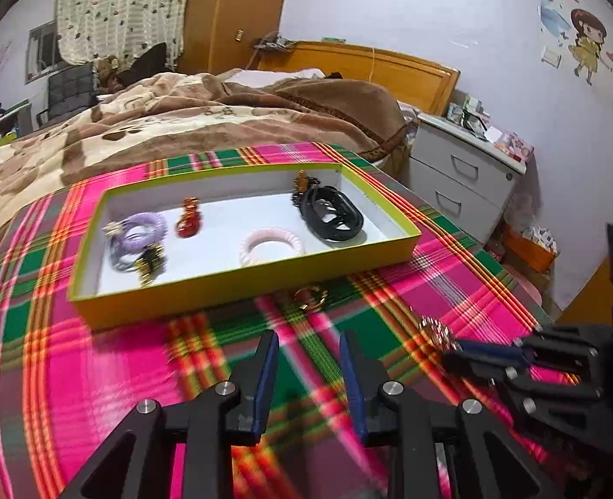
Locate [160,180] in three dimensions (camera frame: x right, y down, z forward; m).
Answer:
(-0.150, -0.073, 0.238)

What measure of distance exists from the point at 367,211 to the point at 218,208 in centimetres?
16.0

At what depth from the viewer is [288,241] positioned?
23.0 cm

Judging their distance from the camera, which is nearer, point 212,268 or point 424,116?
point 212,268

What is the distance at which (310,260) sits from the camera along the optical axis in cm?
18.1

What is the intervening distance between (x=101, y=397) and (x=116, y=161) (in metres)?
0.556

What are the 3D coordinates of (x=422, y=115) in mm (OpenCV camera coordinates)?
(390, -463, 764)

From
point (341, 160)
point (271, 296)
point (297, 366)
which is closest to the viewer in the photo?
point (297, 366)

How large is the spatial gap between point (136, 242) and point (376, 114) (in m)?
0.841

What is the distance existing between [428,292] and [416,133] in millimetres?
796

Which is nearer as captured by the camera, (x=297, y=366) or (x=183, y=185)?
(x=297, y=366)

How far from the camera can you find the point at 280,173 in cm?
29.6

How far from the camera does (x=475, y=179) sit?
0.720m

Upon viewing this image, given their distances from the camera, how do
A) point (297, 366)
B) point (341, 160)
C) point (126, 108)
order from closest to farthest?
point (297, 366)
point (341, 160)
point (126, 108)

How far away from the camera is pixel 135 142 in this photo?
537 millimetres

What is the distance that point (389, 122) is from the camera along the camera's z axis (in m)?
0.785

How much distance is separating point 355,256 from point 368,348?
70 millimetres

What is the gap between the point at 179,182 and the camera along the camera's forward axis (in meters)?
0.249

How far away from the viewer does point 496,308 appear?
0.212 metres

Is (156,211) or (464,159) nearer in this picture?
(156,211)

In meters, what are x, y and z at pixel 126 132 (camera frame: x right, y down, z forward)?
(-0.509, -0.342, 0.577)

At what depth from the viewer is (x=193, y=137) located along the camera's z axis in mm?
590

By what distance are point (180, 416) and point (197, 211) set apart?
219 mm
